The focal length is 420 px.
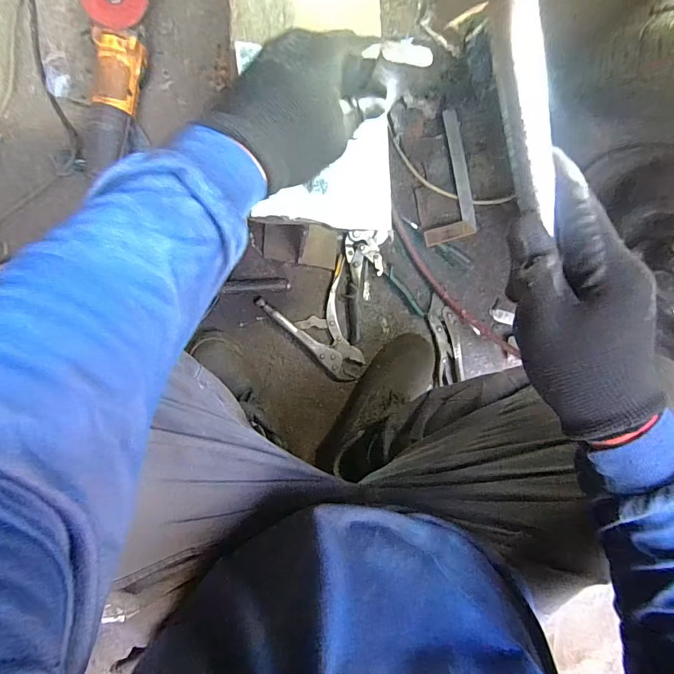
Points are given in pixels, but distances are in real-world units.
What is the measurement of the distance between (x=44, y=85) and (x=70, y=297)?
68.8 centimetres

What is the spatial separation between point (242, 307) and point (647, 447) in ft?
2.04

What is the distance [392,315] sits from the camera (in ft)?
2.56

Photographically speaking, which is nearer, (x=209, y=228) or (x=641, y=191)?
(x=209, y=228)

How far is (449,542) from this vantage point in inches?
13.68

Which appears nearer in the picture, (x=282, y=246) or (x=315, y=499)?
(x=315, y=499)

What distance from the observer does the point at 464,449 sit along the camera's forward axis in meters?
0.44

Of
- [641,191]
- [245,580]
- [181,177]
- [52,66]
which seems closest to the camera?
[181,177]

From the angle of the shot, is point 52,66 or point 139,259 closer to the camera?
point 139,259

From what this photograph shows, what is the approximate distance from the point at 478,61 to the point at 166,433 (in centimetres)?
72.7

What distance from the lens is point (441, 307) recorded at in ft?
2.55

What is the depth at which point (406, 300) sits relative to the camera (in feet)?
2.54

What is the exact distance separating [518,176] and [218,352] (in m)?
0.55

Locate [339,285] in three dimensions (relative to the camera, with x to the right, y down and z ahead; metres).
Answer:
(0.005, -0.090, 0.757)

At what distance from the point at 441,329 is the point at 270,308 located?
31.4cm

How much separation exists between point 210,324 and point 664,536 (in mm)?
650

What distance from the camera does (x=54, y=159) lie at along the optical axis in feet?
2.23

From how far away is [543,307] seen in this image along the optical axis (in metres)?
0.26

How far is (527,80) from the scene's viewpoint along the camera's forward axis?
234 millimetres

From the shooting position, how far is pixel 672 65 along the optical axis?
1.104 ft

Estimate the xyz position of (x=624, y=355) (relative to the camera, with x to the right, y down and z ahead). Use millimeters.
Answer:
(170, 11, 243)

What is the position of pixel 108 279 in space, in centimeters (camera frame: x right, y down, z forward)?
(-12.2, -3.0, 23.4)

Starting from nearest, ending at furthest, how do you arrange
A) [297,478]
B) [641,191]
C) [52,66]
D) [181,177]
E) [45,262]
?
[45,262]
[181,177]
[297,478]
[641,191]
[52,66]
